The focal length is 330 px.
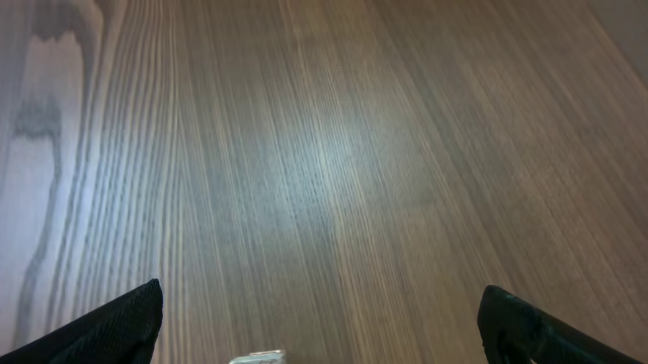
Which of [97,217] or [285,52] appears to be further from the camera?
[285,52]

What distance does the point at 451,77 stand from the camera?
355mm

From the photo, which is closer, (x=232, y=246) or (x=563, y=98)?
(x=232, y=246)

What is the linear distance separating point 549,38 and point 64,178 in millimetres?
534

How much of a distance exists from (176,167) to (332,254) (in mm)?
160

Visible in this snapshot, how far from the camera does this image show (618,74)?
369 millimetres

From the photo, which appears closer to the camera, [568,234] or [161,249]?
[161,249]

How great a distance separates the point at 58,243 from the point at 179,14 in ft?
0.869

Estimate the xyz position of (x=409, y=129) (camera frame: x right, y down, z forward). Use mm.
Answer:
(88, -51, 326)

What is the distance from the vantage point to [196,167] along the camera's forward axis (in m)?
0.297

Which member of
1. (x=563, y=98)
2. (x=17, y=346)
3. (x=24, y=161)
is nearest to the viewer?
(x=17, y=346)

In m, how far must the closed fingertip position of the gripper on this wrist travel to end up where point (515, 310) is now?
0.050

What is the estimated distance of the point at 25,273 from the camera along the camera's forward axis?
0.255m

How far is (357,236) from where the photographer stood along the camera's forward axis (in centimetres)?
28.1

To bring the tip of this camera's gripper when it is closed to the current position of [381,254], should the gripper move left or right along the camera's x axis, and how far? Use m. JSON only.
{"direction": "right", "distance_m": 0.051}

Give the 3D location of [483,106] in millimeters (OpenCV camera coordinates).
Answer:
(170, -78, 342)

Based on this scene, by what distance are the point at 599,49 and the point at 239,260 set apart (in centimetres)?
46.7

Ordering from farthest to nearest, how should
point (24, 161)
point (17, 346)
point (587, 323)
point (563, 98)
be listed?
point (563, 98), point (24, 161), point (587, 323), point (17, 346)

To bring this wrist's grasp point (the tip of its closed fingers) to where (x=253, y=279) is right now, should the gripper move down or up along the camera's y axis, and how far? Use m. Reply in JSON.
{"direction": "down", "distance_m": 0.044}

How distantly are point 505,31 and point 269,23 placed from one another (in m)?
0.278

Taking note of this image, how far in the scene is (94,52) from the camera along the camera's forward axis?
34.1 cm

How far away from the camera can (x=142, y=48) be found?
34.6 cm

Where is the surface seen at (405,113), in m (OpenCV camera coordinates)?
(0.086, -0.068, 0.333)

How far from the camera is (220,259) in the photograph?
26.7cm

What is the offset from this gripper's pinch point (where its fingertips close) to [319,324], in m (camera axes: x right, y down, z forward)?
(-0.001, 0.076, 0.158)

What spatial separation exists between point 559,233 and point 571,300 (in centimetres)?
5.8

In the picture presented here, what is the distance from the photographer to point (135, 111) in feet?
1.036
